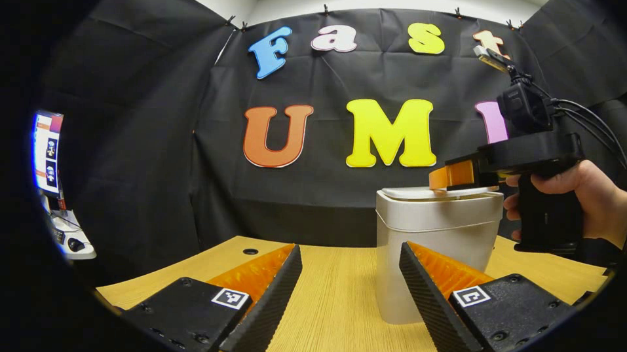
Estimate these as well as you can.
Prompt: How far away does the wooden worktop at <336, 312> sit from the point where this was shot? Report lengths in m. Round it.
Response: 0.32 metres

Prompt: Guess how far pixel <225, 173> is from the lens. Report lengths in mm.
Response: 808 millimetres

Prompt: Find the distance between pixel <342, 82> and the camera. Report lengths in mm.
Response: 737 millimetres

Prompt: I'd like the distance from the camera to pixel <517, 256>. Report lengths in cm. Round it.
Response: 35 centimetres

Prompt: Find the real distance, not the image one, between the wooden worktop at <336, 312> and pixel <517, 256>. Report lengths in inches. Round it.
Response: 22 inches

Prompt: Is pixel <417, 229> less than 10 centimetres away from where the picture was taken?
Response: nope

